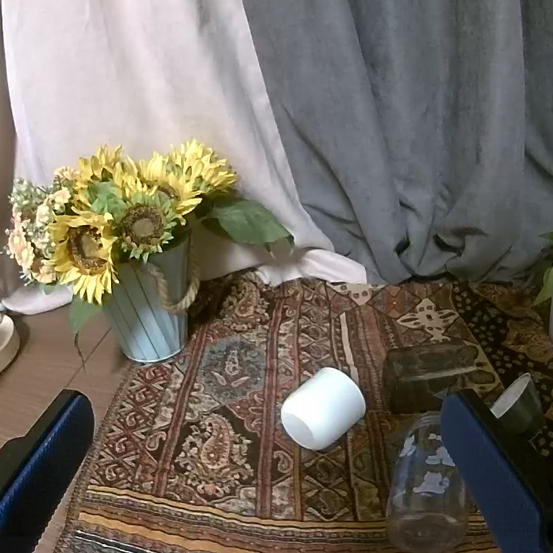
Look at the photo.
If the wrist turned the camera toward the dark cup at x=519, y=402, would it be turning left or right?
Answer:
Right
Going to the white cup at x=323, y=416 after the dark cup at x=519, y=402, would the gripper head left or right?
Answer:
Left
